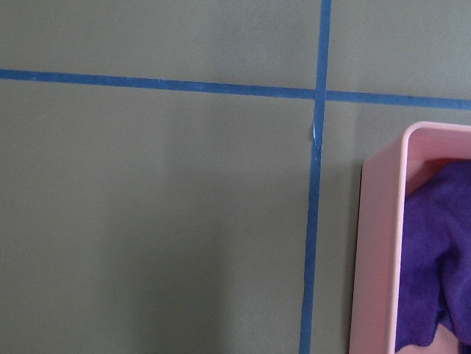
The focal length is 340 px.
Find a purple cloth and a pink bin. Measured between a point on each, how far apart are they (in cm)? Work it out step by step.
Purple cloth: pixel (436, 261), depth ≈ 32.0 cm
Pink bin: pixel (394, 171), depth ≈ 24.5 cm
Difference across the image ≈ 11.2 cm
Depth difference = 32.0 - 24.5 = 7.5 cm
Total distance = √(difference across the image² + depth difference²) = √(11.2² + 7.5²) = 13.5 cm
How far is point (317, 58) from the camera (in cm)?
34.2
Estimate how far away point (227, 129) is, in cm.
33.9
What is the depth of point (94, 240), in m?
0.334
